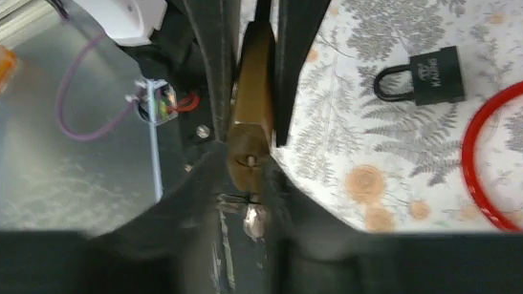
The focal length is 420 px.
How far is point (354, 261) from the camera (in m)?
0.033
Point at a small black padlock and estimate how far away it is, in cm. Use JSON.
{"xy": [433, 67], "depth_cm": 41.7}
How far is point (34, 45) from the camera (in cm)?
77.9
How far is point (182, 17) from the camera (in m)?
0.474
